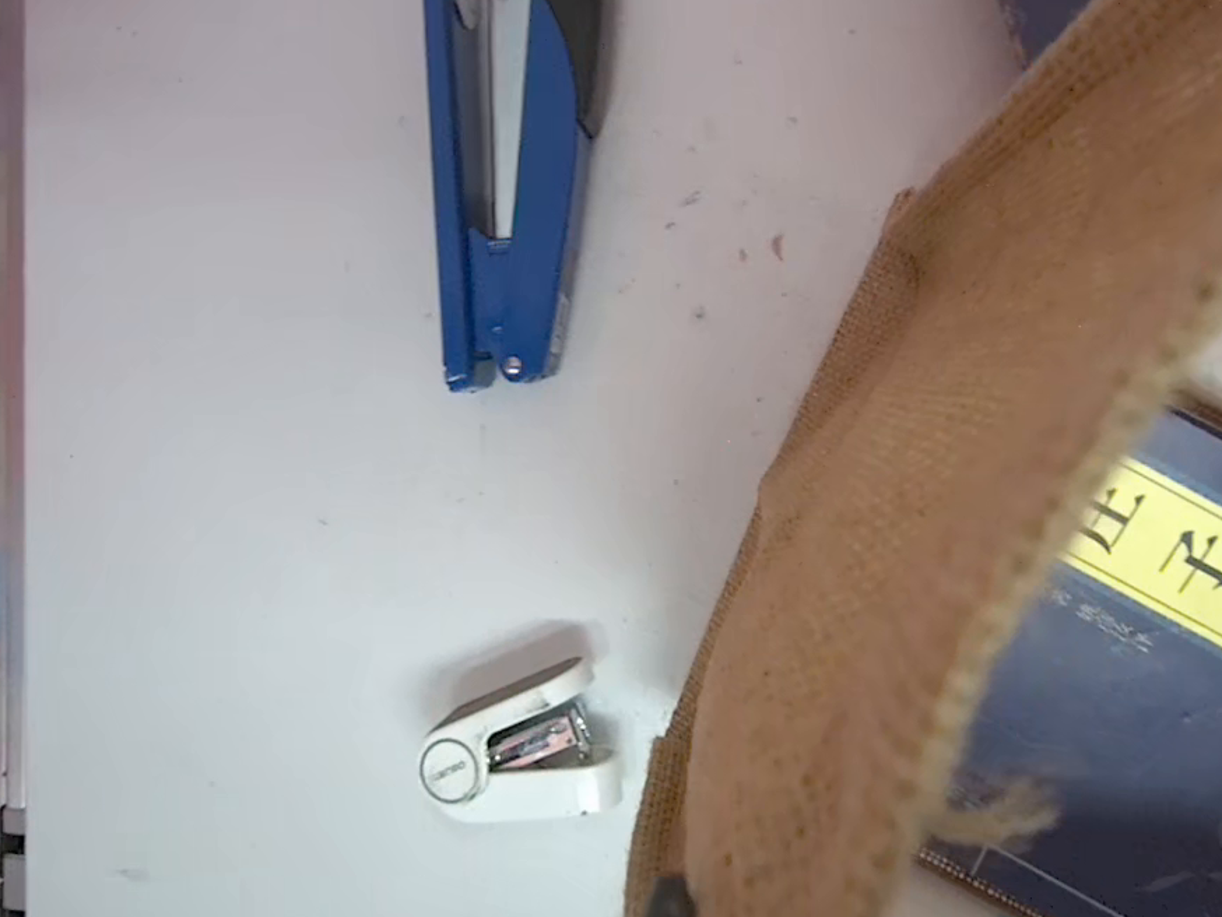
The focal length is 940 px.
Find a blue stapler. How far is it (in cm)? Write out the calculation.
Pixel: (513, 30)
Endpoints: (432, 151), (589, 151)
Size in the image = 589 − 432 = 157 px
Actual size ≈ 5.2 cm
Distance from the camera = focal length × actual size / size in the image = 940 × 5.2 / 157 = 31.1 cm
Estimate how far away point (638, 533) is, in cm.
33.2
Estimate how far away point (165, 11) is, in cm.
36.6
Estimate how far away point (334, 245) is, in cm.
35.3
